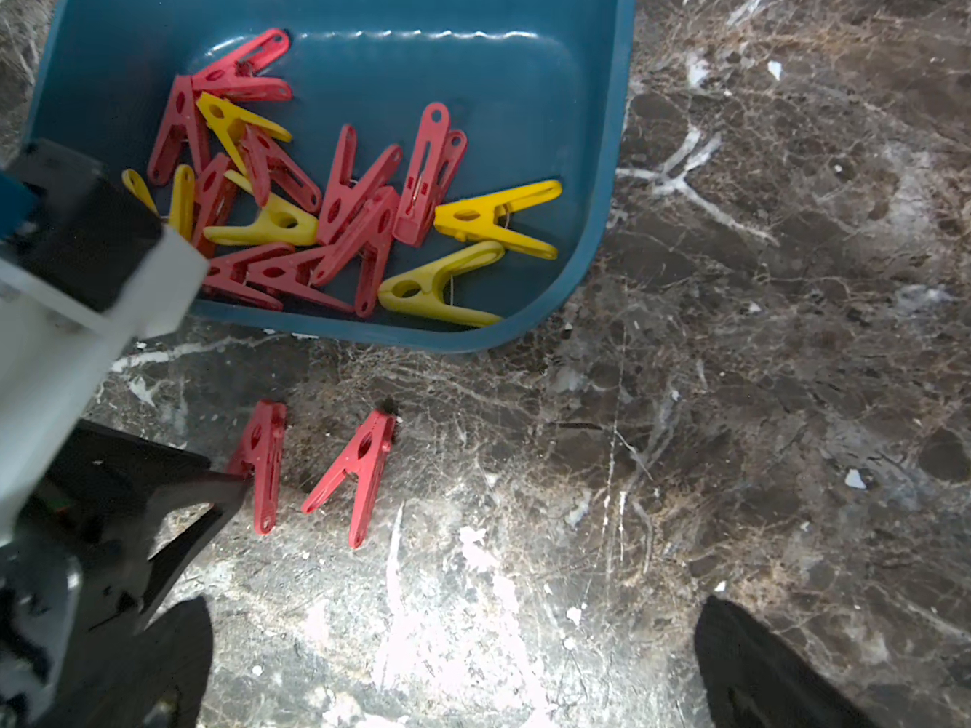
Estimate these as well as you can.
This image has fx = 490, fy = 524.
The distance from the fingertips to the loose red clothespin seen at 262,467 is 15.6 centimeters.
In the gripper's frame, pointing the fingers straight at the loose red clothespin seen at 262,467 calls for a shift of 8.8 centimeters to the left and 6.2 centimeters down.
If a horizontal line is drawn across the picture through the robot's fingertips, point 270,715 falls below it.
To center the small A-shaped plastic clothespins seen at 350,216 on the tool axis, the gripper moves 4.9 centimeters to the left and 3.3 centimeters up.
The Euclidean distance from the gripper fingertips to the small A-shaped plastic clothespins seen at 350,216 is 17.7 centimeters.
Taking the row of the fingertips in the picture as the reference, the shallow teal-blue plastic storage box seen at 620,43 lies above it.
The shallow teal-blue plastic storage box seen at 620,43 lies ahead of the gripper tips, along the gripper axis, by 11.6 centimeters.
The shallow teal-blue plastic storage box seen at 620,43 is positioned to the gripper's right.
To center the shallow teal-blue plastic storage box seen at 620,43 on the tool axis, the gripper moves 5.3 centimeters to the right and 9.7 centimeters up.
